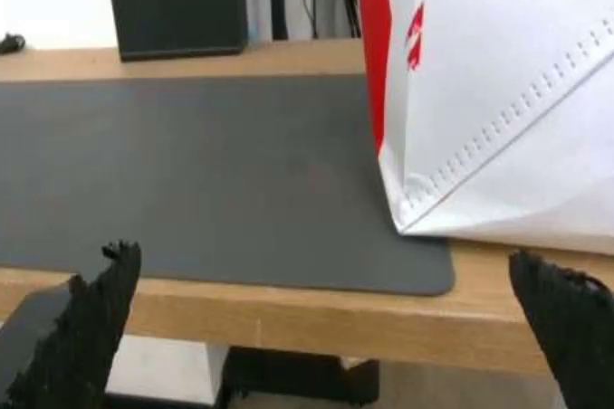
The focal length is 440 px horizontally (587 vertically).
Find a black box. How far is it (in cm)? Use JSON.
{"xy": [191, 13], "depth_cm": 69.8}
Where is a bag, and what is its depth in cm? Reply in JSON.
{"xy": [544, 65], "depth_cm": 19.0}
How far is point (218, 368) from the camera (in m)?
1.35
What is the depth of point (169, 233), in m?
0.27
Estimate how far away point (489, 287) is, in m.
0.21
